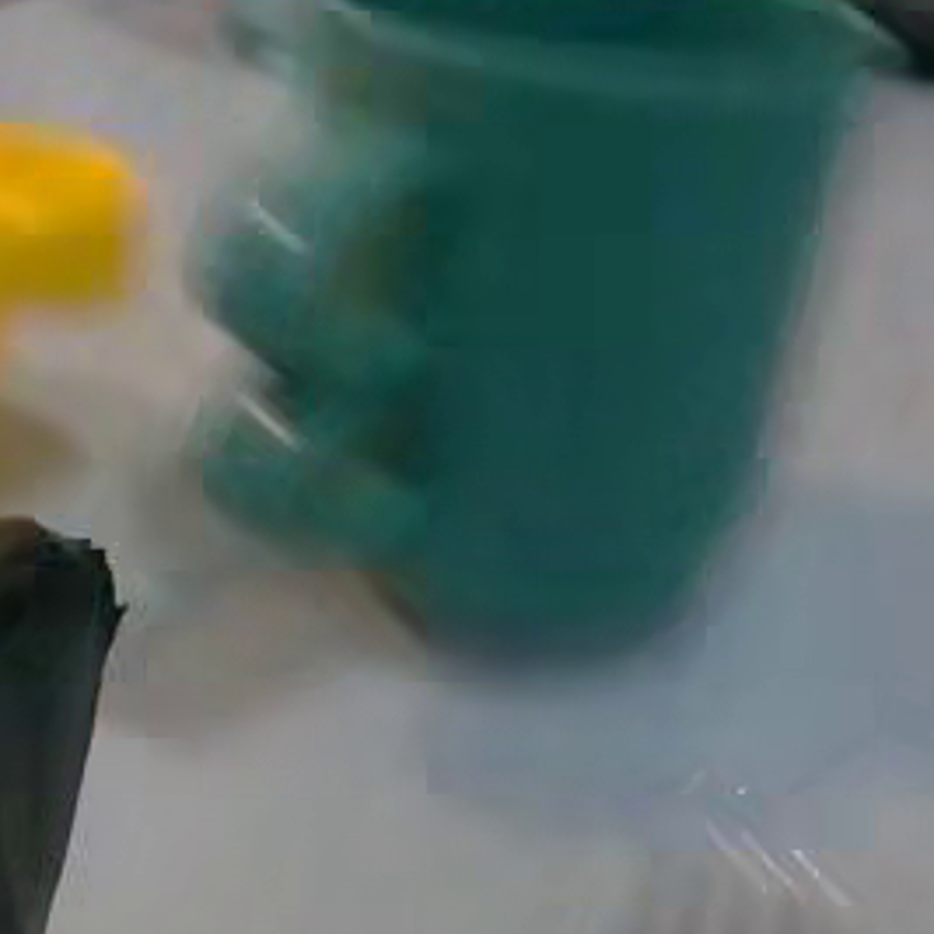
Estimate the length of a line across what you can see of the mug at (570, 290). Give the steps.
True size ~ 7.2 cm
Edges: (246, 182), (777, 360)
Size in the image = sqrt((777 - 246)**2 + (360 - 182)**2) = 560 px
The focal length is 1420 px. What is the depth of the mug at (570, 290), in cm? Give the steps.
Distance from the camera = focal length * true size / size in the image = 1420 * 7.2 / 560 = 18.3 cm
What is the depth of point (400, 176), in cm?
17.1
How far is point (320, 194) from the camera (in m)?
0.17
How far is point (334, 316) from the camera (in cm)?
17.0
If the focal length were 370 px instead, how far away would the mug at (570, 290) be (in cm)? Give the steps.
Distance from the camera = focal length * true size / size in the image = 370 * 7.2 / 560 = 4.8 cm
